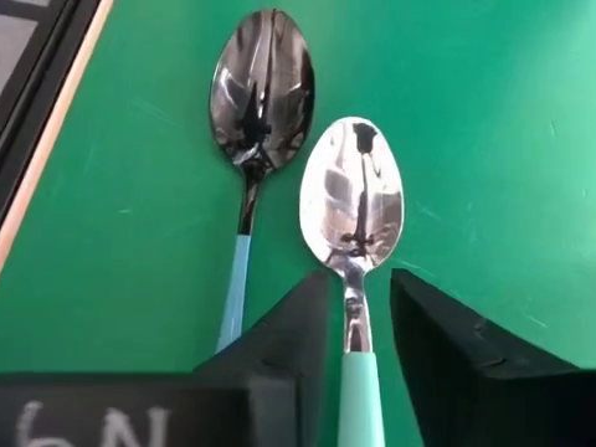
**Question:** Give me the depth of the surface at <157, 98>.
**Answer:** 0.17m

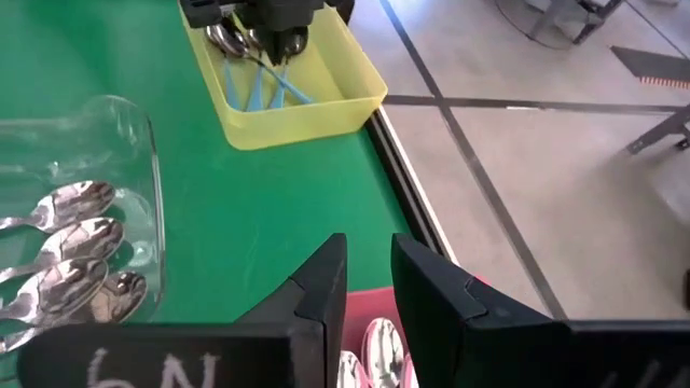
**Question:** Give me the depth of the surface at <656, 57>.
**Answer:** 3.25m

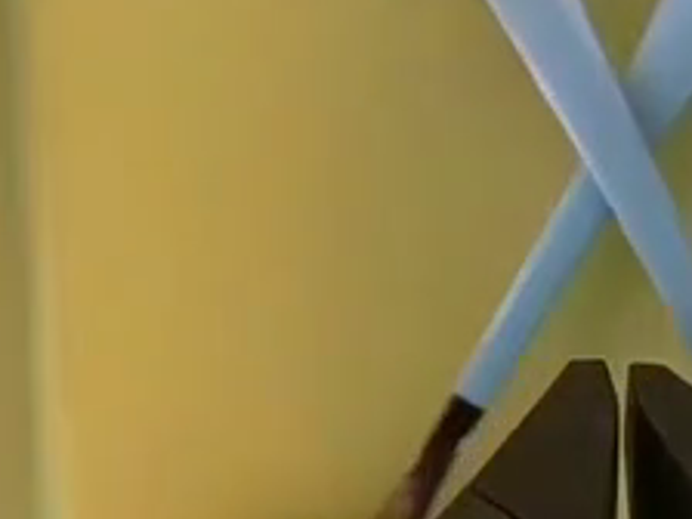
**Question:** Give me the depth of the surface at <66, 375>.
**Answer:** 0.14m

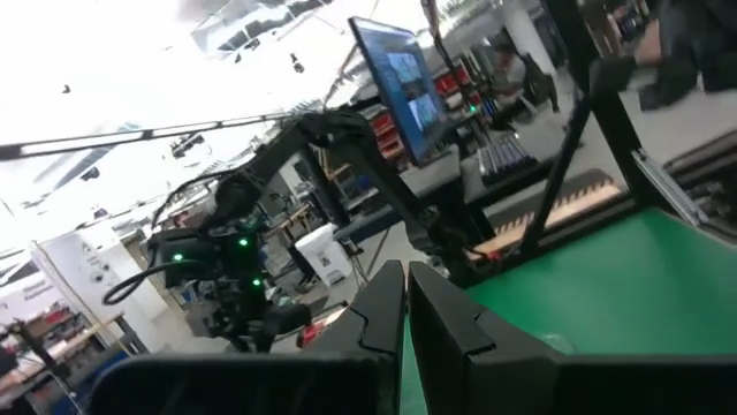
**Question:** Give me the depth of the surface at <578, 117>.
**Answer:** 0.63m

